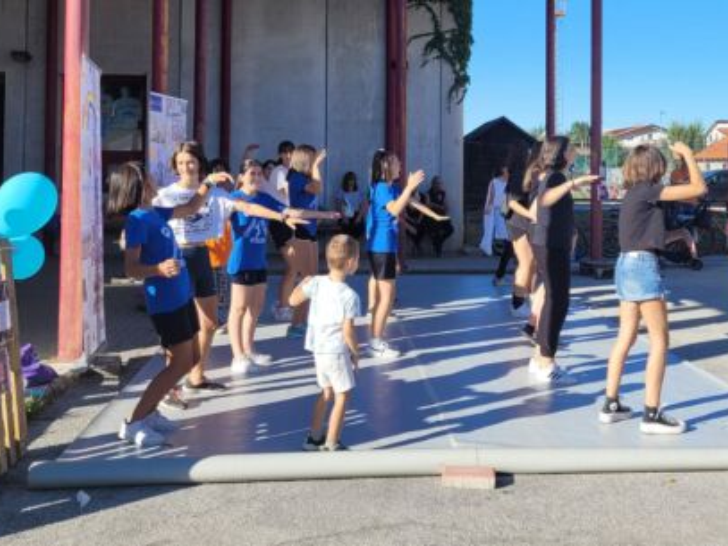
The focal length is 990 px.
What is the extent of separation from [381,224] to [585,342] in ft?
7.14

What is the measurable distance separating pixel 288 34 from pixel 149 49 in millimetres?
2407

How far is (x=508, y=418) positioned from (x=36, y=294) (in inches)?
296

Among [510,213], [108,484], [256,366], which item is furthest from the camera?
[510,213]

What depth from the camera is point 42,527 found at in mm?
4247

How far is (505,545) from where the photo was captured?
395 cm

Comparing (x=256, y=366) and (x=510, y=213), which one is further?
(x=510, y=213)

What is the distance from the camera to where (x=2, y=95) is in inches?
723

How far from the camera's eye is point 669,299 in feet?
38.1

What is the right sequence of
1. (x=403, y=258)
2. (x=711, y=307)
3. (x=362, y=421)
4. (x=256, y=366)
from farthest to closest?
(x=403, y=258) → (x=711, y=307) → (x=256, y=366) → (x=362, y=421)

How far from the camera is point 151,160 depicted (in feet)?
29.5

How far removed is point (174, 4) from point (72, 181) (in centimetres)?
1093

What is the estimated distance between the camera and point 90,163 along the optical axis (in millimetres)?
7411

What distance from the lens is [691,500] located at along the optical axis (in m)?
4.48

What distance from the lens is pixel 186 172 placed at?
6042 millimetres

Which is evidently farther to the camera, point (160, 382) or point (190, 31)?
point (190, 31)

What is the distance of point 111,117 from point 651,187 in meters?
13.5

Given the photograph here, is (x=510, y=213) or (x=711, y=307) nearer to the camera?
(x=510, y=213)

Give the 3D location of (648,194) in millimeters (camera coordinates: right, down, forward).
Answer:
(1574, -436, 5402)

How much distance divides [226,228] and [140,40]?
10.7 m

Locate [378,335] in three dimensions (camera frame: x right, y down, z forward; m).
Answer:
(0.12, 0.50, 7.93)

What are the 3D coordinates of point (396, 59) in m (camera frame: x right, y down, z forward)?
(0.47, -3.10, 14.42)

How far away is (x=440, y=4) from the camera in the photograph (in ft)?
57.7
